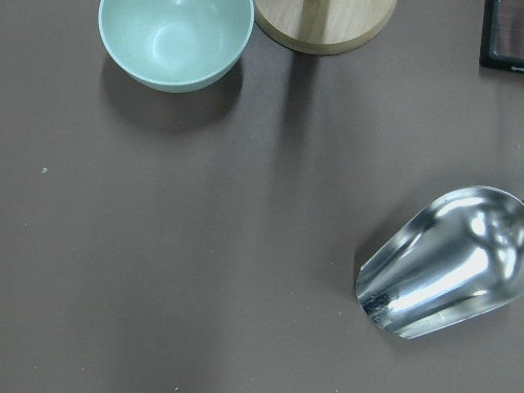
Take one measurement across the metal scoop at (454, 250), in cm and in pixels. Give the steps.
Physical span ≈ 9.6 cm
Opposite edges: (435, 200), (478, 314)
Span in the image = sqrt((478 - 435)^2 + (314 - 200)^2) = 122 px
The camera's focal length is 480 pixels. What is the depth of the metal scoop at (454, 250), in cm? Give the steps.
Depth = focal length * physical span / span in the image = 480 * 9.6 / 122 = 37.8 cm
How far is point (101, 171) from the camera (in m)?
0.448
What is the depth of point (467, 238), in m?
0.399
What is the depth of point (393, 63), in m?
0.462
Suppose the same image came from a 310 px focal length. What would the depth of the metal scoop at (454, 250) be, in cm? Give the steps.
Depth = focal length * physical span / span in the image = 310 * 9.6 / 122 = 24.4 cm
